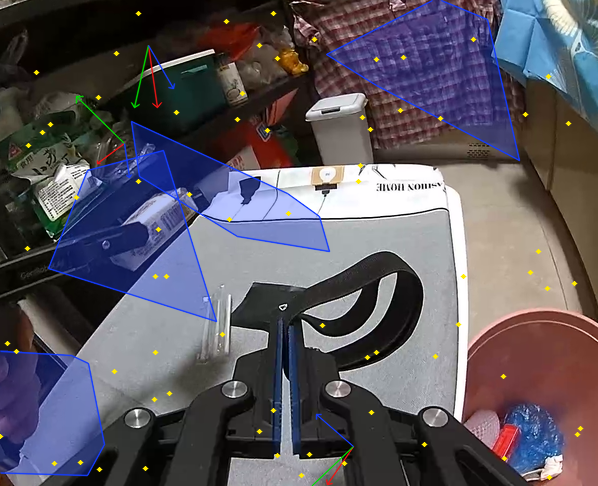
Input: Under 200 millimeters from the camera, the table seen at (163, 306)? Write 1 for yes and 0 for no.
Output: 0
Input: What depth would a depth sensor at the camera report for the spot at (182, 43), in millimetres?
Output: About 707 millimeters.
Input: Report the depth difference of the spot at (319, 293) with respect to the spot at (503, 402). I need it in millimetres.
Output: About -224 millimeters.
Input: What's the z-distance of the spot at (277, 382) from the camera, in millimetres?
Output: About 81 millimeters.
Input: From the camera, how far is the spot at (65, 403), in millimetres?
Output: About 284 millimeters.
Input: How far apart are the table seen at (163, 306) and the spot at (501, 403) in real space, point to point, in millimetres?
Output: About 519 millimeters.
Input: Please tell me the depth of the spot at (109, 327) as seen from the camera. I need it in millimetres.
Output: About 385 millimeters.
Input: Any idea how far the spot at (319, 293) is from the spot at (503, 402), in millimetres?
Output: About 430 millimeters.
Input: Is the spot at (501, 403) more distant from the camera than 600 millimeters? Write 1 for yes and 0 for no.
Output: 0
